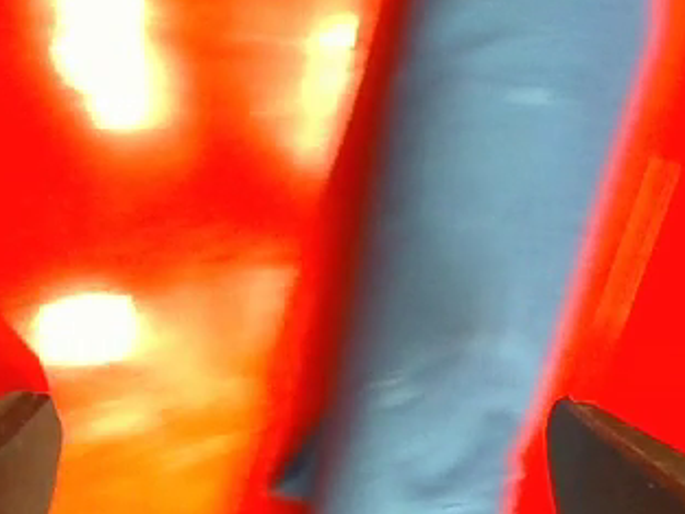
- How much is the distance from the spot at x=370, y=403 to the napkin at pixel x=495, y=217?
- Approximately 1.6 inches
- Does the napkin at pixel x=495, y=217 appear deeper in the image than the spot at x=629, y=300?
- No
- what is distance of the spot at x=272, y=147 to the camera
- Approximately 6.0 inches
